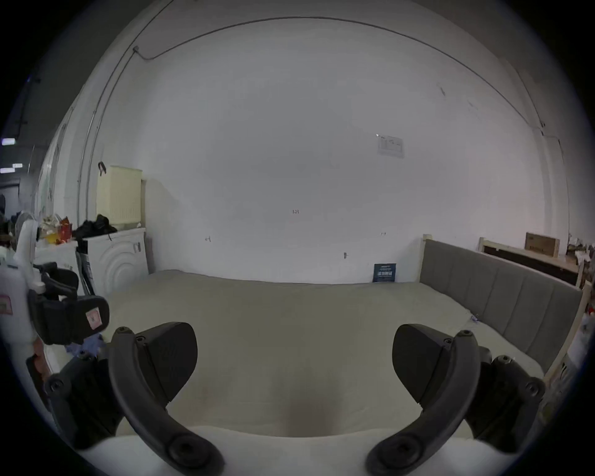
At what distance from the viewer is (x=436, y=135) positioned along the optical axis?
999 millimetres

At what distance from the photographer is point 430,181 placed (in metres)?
1.06

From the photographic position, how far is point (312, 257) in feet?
3.84

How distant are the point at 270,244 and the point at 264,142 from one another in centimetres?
71.0

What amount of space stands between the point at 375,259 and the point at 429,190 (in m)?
0.70

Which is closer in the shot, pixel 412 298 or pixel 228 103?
pixel 412 298

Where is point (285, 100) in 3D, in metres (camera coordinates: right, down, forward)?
(-0.089, -0.995, 1.024)

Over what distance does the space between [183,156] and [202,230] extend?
2.056ft

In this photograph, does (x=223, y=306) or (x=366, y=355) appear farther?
(x=223, y=306)

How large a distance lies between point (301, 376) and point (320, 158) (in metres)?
1.15

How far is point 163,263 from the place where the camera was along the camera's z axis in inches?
48.61

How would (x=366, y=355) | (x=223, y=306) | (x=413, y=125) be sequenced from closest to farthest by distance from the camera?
(x=366, y=355), (x=223, y=306), (x=413, y=125)

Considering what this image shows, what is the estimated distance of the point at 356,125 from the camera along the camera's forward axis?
103.6 centimetres

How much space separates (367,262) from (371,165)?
2.219ft

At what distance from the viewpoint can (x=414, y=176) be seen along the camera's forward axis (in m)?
1.07

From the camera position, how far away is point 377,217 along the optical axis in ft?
3.68

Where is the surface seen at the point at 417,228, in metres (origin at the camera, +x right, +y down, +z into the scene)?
(0.889, -0.073, 1.116)

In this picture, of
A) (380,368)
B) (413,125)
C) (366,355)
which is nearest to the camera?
(380,368)

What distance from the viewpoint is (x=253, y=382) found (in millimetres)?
368

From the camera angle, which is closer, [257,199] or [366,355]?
[366,355]

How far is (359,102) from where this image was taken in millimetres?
1002

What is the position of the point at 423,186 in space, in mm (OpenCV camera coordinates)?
(952, -392, 1074)

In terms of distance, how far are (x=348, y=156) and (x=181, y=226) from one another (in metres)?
1.33
